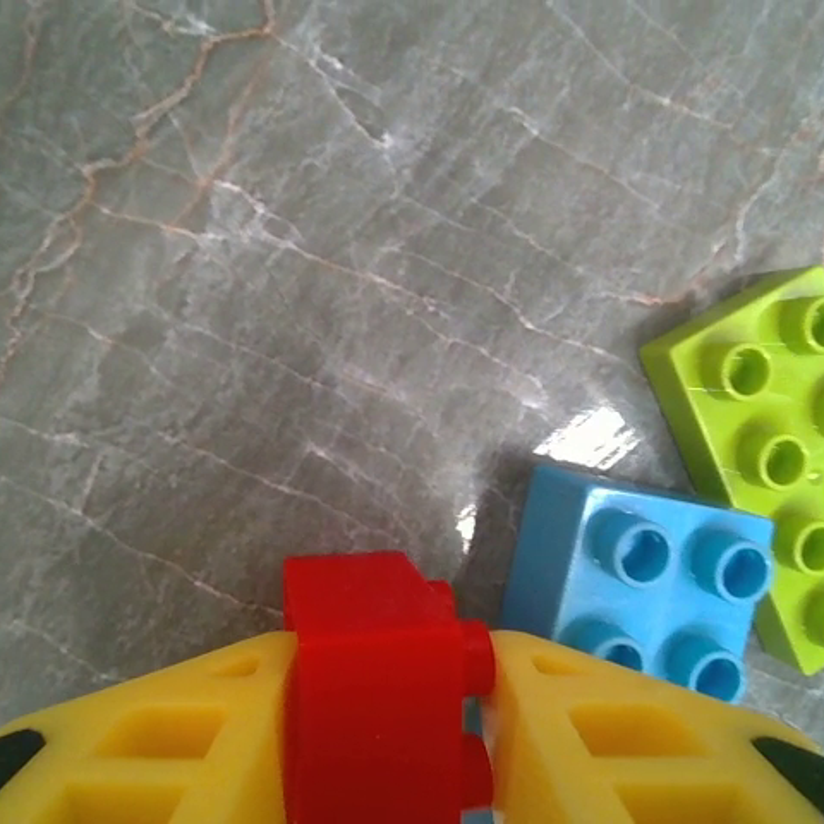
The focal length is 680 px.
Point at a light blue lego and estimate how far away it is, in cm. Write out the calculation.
Location: (642, 579)
Edges: (515, 552), (753, 611)
Span in the image = √((753 - 515)² + (611 - 552)²) = 245 px
Physical span ≈ 3.6 cm
Distance from the camera = focal length × physical span / span in the image = 680 × 3.6 / 245 = 10.0 cm
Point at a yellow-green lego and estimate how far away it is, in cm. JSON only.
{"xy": [773, 407], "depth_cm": 10.9}
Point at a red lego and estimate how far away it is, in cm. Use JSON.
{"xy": [387, 661], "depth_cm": 7.7}
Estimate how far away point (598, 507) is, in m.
0.09
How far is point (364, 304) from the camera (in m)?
0.10
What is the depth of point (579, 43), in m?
0.11
